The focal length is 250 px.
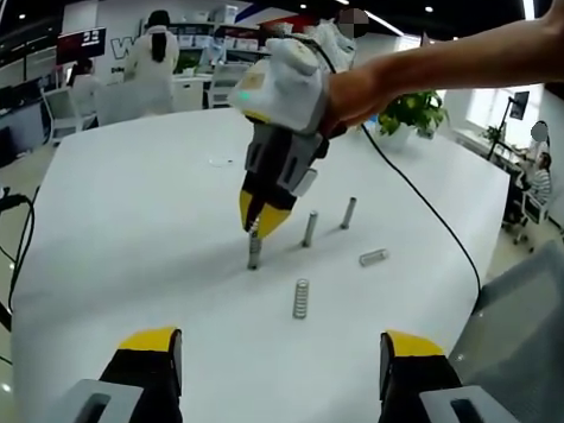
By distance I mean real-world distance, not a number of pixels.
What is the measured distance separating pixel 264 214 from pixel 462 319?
1.056ft

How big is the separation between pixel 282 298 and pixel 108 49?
5.910 metres

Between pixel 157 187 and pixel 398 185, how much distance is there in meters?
0.580

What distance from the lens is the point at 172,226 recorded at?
14.51 inches

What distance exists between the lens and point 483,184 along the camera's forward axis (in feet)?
2.751

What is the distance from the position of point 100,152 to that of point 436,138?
6.109 ft

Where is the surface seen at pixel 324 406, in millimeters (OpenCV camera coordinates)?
(39, 182, 180)

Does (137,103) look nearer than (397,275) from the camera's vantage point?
No

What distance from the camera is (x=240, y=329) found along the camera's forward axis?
244 mm

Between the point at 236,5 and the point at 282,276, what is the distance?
6.684 m

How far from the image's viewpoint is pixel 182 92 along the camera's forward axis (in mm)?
2508

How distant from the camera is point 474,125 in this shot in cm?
405.6

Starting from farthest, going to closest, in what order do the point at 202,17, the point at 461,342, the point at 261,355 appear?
the point at 202,17 > the point at 461,342 > the point at 261,355

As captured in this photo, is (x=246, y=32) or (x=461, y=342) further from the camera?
(x=246, y=32)

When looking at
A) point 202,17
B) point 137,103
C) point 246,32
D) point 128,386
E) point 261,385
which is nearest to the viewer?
point 128,386

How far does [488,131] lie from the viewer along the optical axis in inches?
115.00

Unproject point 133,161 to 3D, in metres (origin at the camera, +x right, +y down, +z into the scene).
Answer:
(-0.374, -0.130, 0.547)

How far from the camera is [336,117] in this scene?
227 mm

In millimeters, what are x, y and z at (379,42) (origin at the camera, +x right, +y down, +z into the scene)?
(2496, -4434, 5098)

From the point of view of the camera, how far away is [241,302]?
0.274 metres

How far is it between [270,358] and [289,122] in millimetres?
222

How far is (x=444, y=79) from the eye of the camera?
19.9cm

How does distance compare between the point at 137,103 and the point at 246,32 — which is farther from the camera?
the point at 246,32
